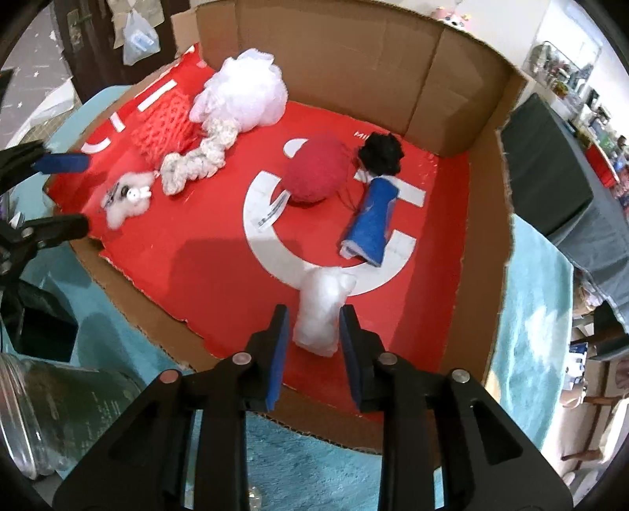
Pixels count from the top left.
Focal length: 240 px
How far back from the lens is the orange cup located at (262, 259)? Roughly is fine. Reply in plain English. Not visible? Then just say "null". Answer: null
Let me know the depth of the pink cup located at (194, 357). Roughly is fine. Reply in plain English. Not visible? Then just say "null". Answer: null
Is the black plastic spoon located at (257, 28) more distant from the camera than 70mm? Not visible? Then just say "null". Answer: null
